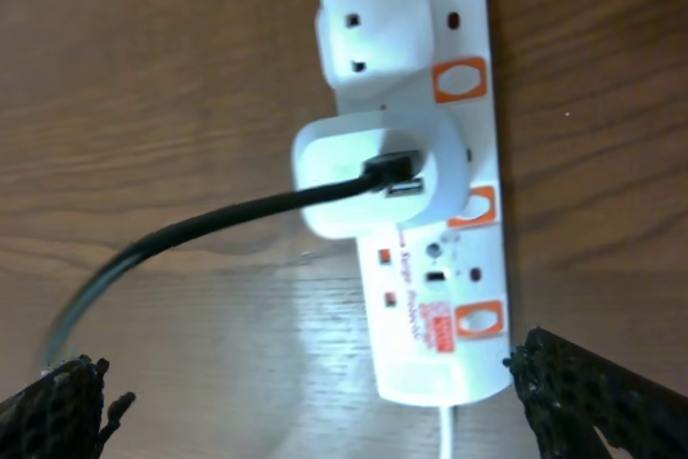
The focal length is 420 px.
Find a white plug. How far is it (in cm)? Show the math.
Position in the image: (376, 28)
Edges: (320, 47), (434, 47)
Apparent size = 434 - 320 = 114 px
True size ~ 4.7 cm
Depth = focal length * true size / apparent size = 420 * 4.7 / 114 = 17.3 cm
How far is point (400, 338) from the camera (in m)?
0.21
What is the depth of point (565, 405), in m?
0.07
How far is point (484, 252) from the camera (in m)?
0.19
